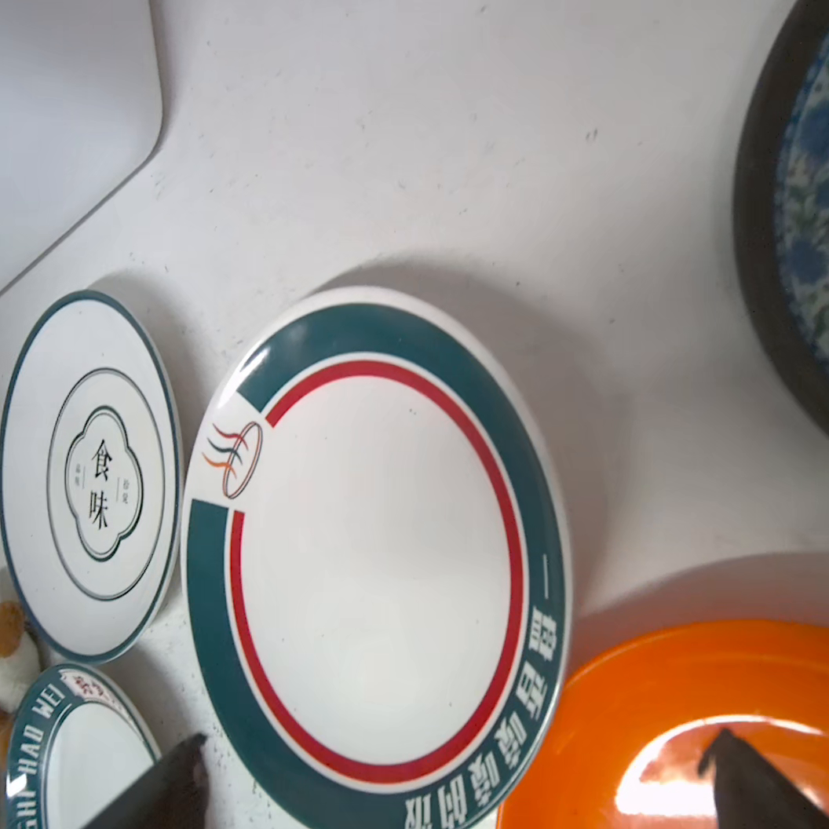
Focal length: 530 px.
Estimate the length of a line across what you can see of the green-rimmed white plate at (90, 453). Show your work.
Physical span ≈ 17.8 cm
Edges: (89, 291), (89, 662)
Span in pixels = 662 - 291 = 371 px
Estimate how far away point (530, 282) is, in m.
0.172
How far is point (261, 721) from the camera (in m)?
0.214
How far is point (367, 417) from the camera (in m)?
0.203
